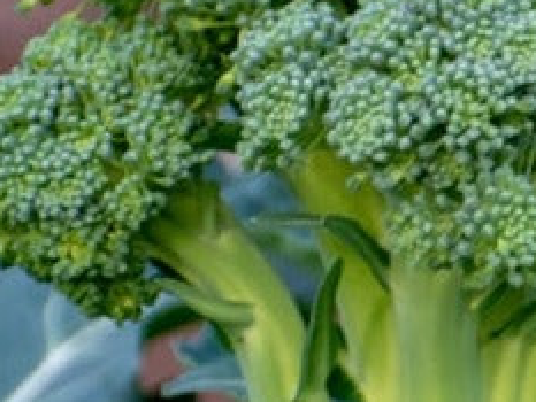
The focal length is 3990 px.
I'd like the distance from the camera to the broccoli flower bud seen at column 83, row 157. Round it. Reply in plain English.
=> Its depth is about 60cm.
